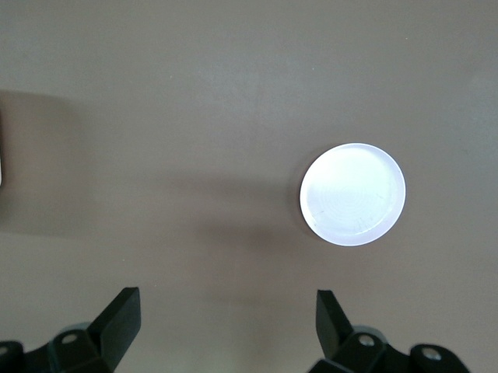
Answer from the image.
left/right shift for the empty white plate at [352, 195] (cm; count right as positive) ... 19.8
the empty white plate camera distance (cm) ... 54.3
